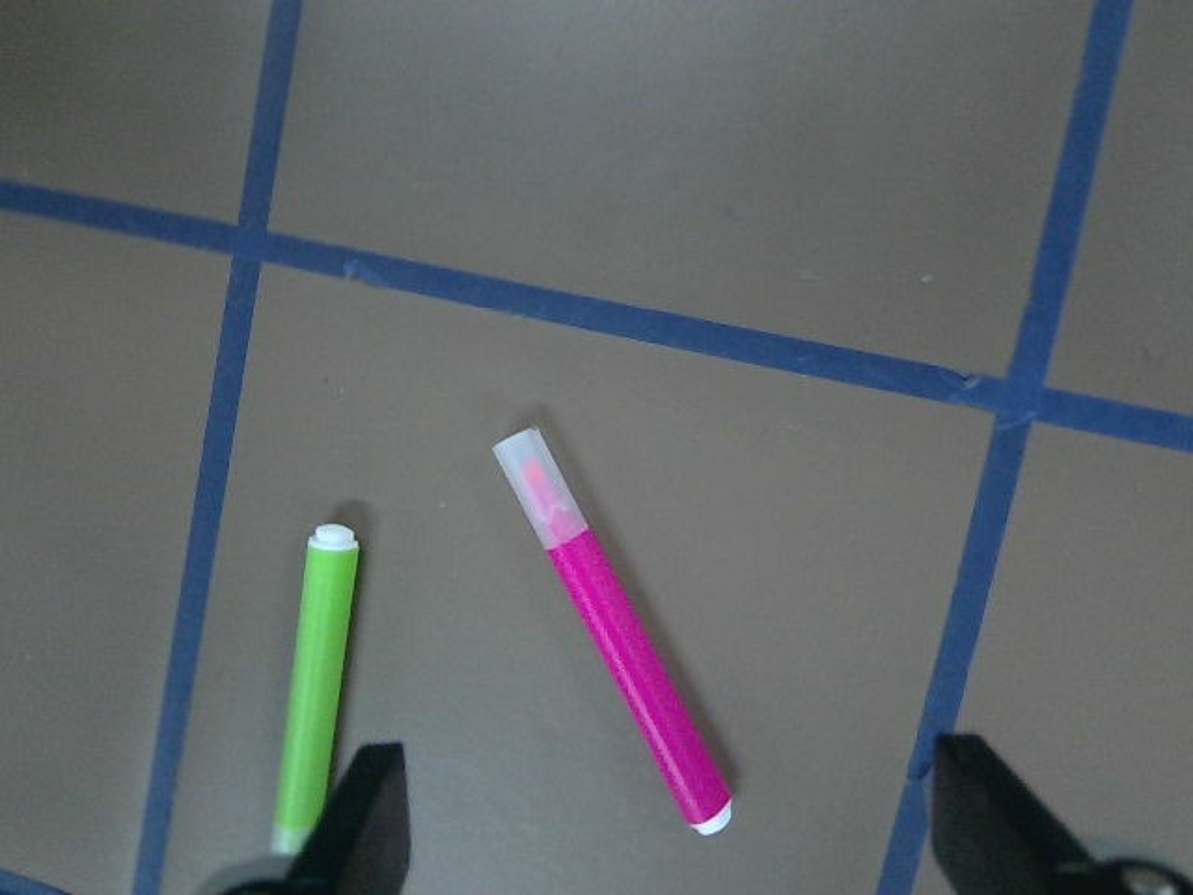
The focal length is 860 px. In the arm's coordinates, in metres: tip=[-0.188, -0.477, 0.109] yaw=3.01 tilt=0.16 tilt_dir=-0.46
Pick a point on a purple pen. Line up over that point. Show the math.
Purple pen: at (685, 763)
Where the gripper would land: (692, 626)
Gap right in the picture ≈ -0.002 m
Gap up in the picture ≈ -0.039 m
Picture right, in the arm's axes = (cos(yaw), sin(yaw)) = (cos(3.01), sin(3.01)) = (-0.991, 0.131)
Picture up, in the arm's axes = (-sin(yaw), cos(yaw)) = (-0.131, -0.991)
Move = gap right × picture right + gap up × picture up = -0.002 × (-0.991, 0.131) + (-0.039) × (-0.131, -0.991) = (0.007, 0.038) m
New position = tip + move = (-0.188, -0.477) + (0.007, 0.038) = (-0.181, -0.439) m
Length of the move = √(0.007² + 0.038²) = 0.039 m
Already lined up (within 0.02 m)? 0.039 ≥ 0.02, so no
